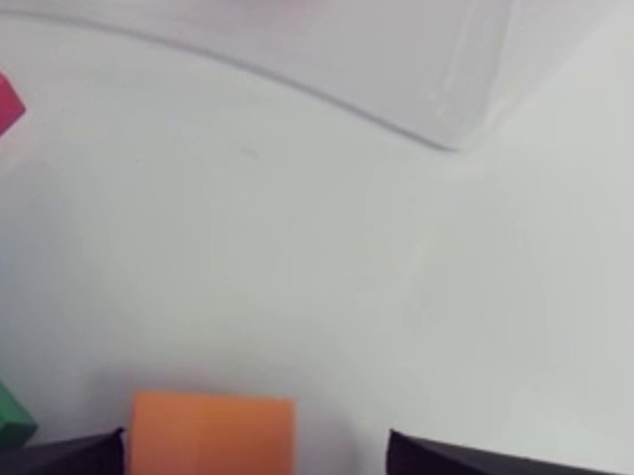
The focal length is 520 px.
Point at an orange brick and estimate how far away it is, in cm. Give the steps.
Location: (207, 439)
Edge pixels: (129, 448), (292, 458)
Size in pixels = √((292 - 129)² + (458 - 448)²) = 163 px
Real size ≈ 3.1 cm
Distance = focal length × real size / size in pixels = 520 × 3.1 / 163 = 9.9 cm
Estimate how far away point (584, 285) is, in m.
0.138
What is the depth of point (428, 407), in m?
0.129
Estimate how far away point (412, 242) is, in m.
0.140
